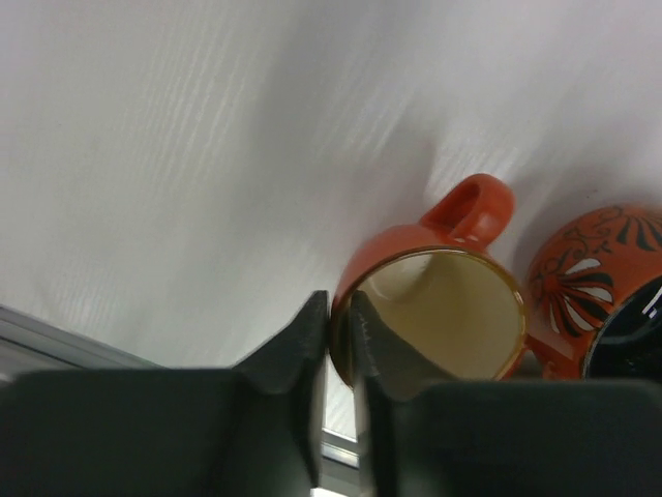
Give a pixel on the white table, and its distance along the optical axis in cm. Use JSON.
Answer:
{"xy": [155, 155], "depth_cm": 16.0}

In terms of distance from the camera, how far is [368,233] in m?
0.174

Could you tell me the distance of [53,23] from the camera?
5.56 inches

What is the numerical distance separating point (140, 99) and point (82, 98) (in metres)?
0.022

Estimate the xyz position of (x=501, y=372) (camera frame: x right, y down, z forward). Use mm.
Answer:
(59, 44, 143)

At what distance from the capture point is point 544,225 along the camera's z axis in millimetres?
172

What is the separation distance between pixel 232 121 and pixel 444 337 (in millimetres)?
116

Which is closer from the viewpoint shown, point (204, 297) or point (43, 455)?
point (43, 455)

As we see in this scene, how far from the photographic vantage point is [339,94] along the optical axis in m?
0.151

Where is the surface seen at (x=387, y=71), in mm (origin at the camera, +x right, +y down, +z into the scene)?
(19, -65, 148)

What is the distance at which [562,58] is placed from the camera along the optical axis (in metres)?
0.146

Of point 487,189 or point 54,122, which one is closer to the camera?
point 487,189

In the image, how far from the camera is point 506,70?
0.148m

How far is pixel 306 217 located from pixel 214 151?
4.5cm

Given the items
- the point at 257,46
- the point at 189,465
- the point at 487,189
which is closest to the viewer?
the point at 189,465

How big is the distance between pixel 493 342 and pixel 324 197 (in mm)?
85

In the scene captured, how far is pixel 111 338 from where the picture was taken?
0.636ft

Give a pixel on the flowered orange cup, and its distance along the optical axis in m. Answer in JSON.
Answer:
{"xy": [590, 269], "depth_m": 0.135}

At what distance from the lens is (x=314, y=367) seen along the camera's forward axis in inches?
3.62

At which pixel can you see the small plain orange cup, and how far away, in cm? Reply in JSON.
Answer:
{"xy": [445, 301], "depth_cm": 15.7}
